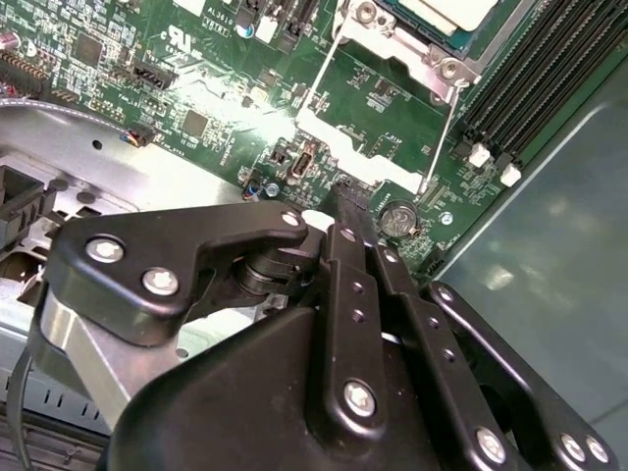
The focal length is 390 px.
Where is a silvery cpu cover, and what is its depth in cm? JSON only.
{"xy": [417, 51], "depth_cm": 17.5}
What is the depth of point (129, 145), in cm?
22.5
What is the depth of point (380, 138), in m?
0.202
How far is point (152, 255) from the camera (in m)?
0.076
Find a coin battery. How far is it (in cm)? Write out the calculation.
Pixel: (397, 219)
Opposite edges: (380, 220), (417, 220)
Size in the image = 417 - 380 = 37 px
True size ~ 2.1 cm
Depth = focal length * true size / size in the image = 390 * 2.1 / 37 = 22.1 cm
